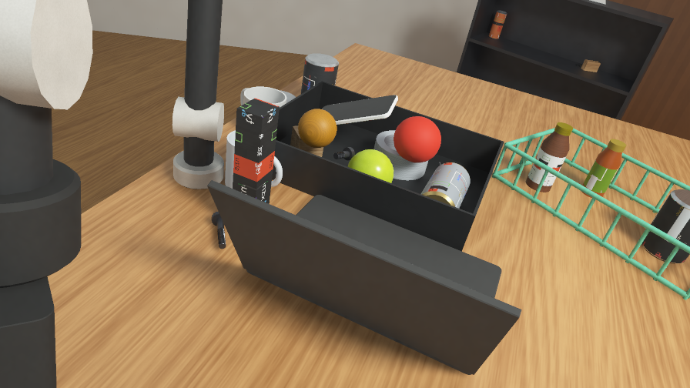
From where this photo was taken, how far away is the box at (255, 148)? About 0.644 m.
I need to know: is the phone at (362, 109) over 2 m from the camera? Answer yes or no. No.
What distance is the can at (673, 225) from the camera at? About 0.823 m.
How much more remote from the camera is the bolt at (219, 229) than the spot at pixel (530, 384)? About 0.112 m.
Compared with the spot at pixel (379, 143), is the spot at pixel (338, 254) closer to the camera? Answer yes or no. Yes.
